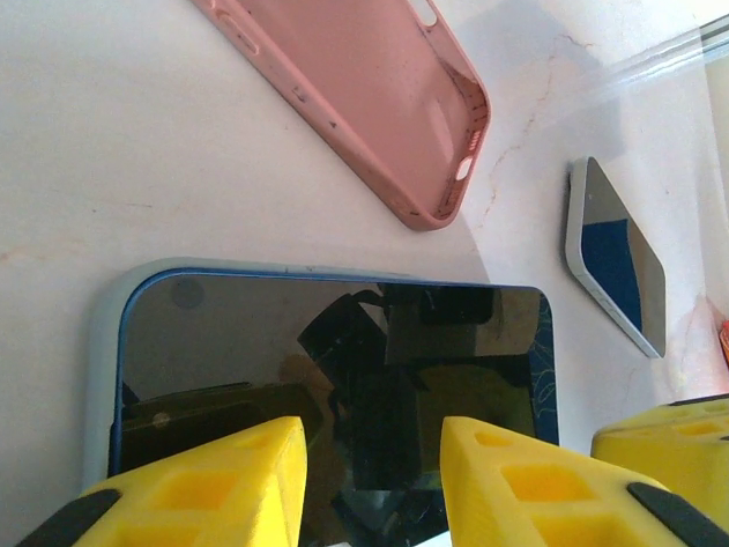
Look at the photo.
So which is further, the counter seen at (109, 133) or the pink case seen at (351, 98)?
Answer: the pink case
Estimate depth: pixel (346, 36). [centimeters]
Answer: 14.2 centimeters
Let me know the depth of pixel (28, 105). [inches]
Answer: 3.3 inches
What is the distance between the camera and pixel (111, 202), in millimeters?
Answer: 92 millimeters
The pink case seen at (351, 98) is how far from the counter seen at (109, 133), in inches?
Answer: 2.9 inches
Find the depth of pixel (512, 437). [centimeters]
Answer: 7.9 centimeters
